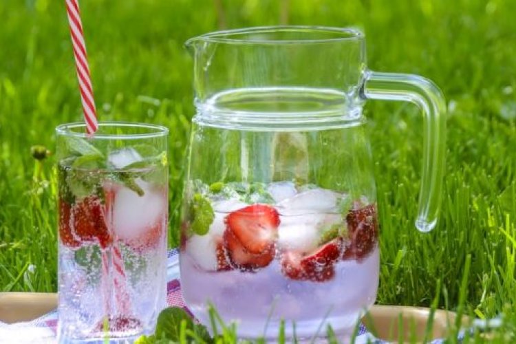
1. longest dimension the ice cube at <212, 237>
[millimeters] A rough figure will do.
Roughly 47 mm.
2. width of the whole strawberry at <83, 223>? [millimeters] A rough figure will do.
Roughly 37 mm.
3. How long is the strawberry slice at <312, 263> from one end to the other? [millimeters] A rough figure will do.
Roughly 39 mm.
